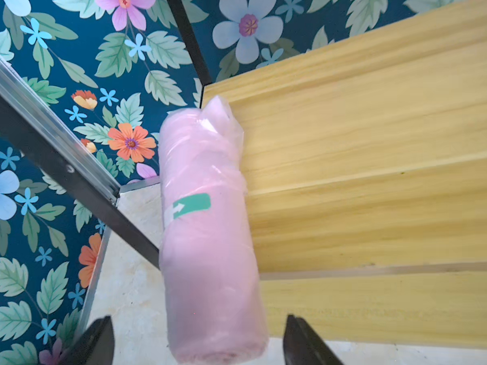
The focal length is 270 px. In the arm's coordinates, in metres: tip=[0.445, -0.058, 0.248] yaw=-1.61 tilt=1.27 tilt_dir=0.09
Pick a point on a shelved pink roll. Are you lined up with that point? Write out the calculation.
Shelved pink roll: pixel (217, 321)
Spot straight below the gripper: (214, 340)
Gap right in the image ~ 0.002 m
Gap up in the image ~ 0.006 m
Image right, in the arm's axes = (cos(yaw), sin(yaw)) = (cos(-1.61), sin(-1.61)) = (-0.039, -0.999)
Image up, in the arm's axes = (-sin(yaw), cos(yaw)) = (0.999, -0.039)
Move = gap right * image right + gap up * image up = 0.002 * (-0.039, -0.999) + 0.006 * (0.999, -0.039) = (0.006, -0.002) m
New position = tip + move = (0.445, -0.058) + (0.006, -0.002) = (0.451, -0.060) m
Distance to move = sqrt(0.006**2 + (-0.002)**2) = 0.006 m
Lined up (within 0.02 m)? 0.006 < 0.02, so yes
